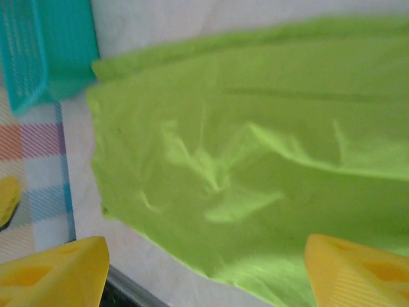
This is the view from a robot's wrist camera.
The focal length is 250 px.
the green cloth seen at (256, 153) along-axis offset from the jaw tips ... 13.8 centimeters
gripper lateral delta to the green cloth seen at (256, 153) ... 4.7 centimeters right
